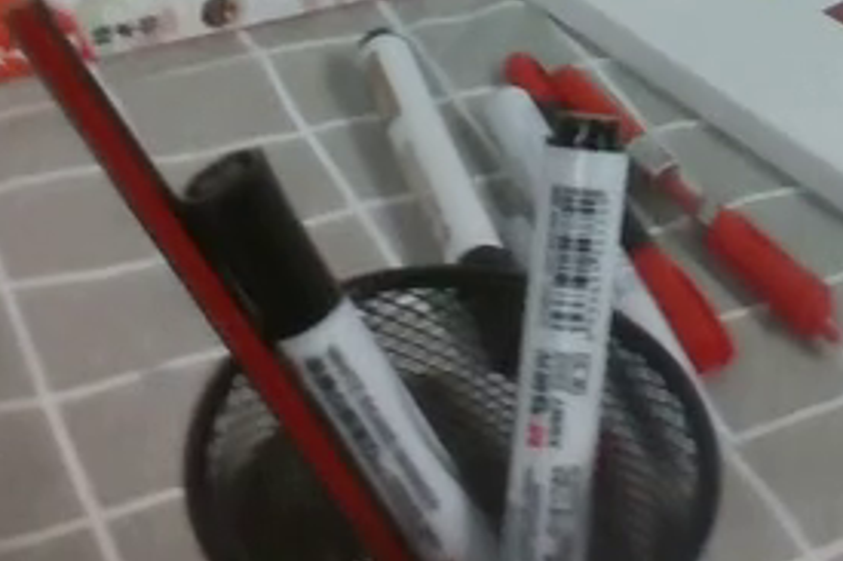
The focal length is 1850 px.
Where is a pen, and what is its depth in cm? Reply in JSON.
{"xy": [240, 216], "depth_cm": 31.4}
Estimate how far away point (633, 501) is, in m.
0.333
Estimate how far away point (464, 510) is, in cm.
33.7
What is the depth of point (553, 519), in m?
0.325
